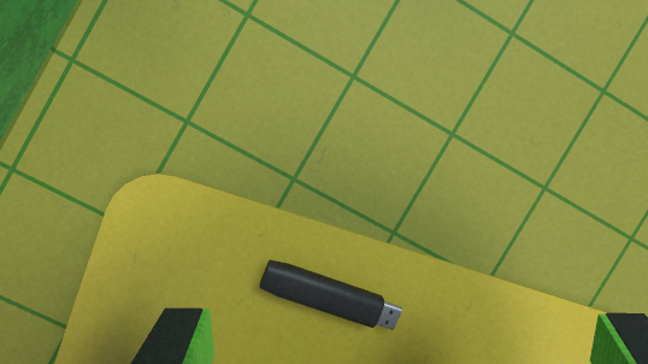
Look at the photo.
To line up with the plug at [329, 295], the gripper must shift left.
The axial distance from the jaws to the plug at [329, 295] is 50 mm.
